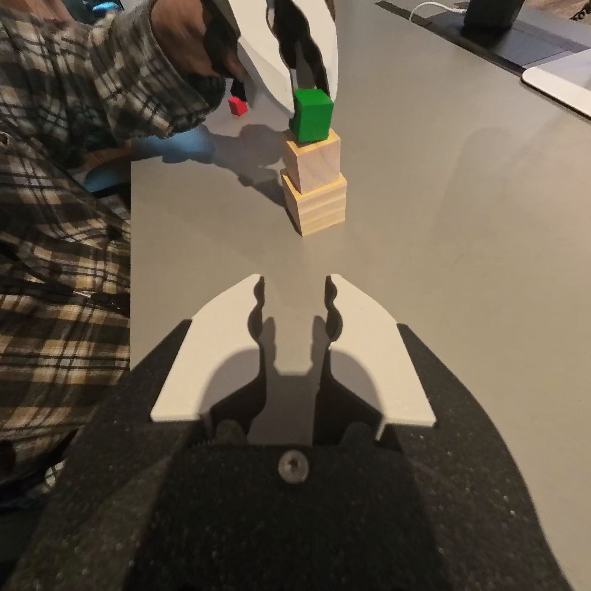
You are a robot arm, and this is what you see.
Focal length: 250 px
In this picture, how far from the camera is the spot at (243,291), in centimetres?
11.0 centimetres
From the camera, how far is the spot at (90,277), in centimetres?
29.4 centimetres
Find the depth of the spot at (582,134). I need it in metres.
0.285 metres
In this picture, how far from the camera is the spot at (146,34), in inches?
9.4 inches
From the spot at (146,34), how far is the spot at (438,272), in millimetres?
360 millimetres
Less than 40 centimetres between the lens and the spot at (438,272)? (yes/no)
yes
